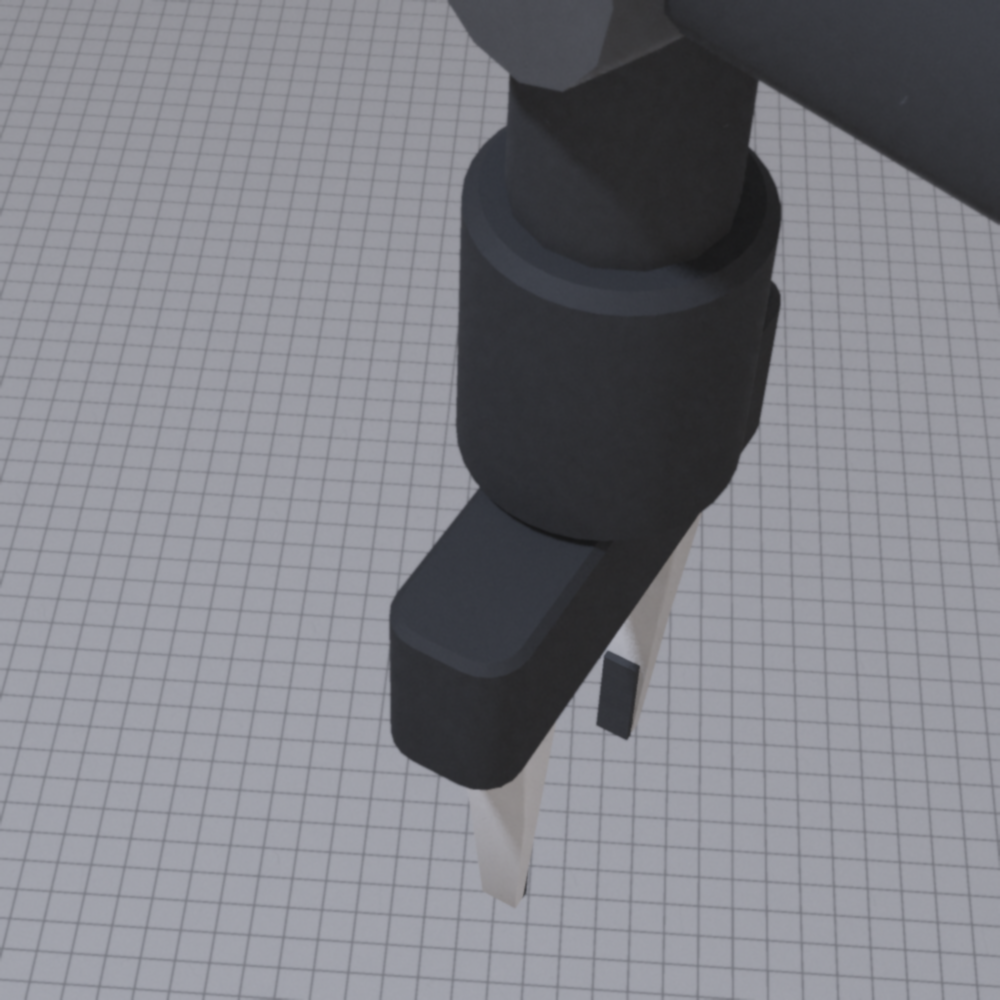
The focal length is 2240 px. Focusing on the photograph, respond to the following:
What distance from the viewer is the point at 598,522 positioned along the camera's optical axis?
1.415ft

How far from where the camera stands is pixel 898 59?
0.292m

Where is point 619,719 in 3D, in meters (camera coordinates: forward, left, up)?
(0.572, -0.031, -0.056)

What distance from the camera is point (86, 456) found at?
1.935m

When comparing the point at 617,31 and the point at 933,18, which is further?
the point at 617,31

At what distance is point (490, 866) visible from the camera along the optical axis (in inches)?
20.99

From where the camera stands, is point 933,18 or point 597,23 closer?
point 933,18

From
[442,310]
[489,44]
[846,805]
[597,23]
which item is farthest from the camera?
[442,310]

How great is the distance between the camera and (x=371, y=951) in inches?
63.50

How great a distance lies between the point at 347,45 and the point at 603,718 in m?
1.847

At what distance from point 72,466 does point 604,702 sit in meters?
1.415

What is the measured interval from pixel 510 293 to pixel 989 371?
1692 millimetres

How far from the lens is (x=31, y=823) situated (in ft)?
5.515

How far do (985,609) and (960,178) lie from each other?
5.208 ft

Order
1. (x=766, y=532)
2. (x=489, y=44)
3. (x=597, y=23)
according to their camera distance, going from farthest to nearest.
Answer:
(x=766, y=532) → (x=489, y=44) → (x=597, y=23)

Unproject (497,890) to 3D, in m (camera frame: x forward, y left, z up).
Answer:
(0.542, 0.001, -0.095)

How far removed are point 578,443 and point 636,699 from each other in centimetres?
16.5

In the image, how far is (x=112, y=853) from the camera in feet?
5.461

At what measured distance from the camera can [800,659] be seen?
5.905 ft

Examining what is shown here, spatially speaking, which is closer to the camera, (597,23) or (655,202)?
(597,23)

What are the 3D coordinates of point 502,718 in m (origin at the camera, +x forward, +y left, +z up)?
(0.431, 0.000, -0.042)

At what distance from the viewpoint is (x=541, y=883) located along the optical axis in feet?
5.427
